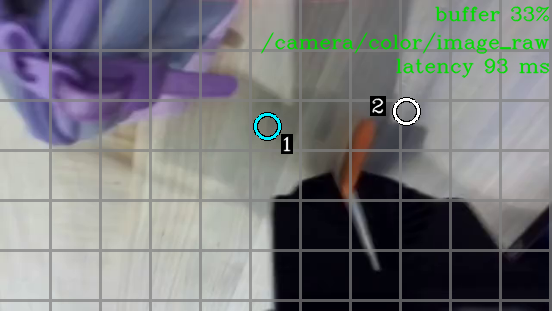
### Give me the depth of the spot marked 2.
0.18 m

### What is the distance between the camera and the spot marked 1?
0.19 m

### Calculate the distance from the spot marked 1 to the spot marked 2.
0.08 m

